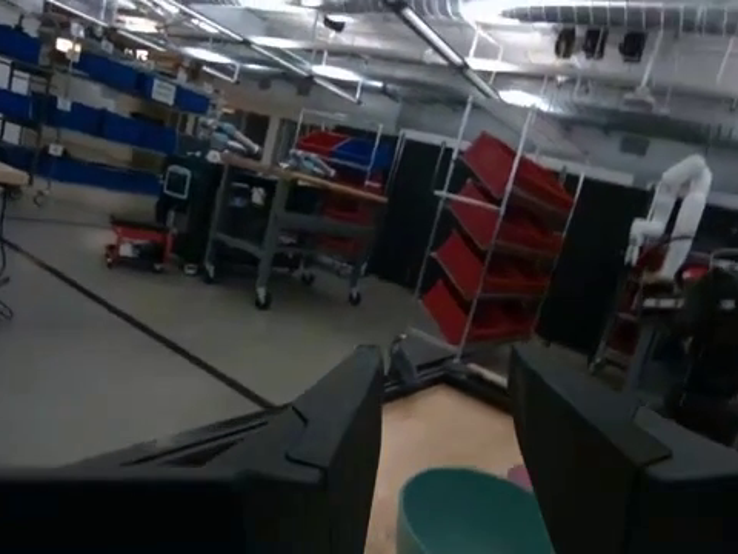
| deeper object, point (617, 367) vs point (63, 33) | point (63, 33) |
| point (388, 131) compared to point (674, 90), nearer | point (674, 90) |
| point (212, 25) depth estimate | 5.8 metres |
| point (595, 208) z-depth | 4.3 metres |
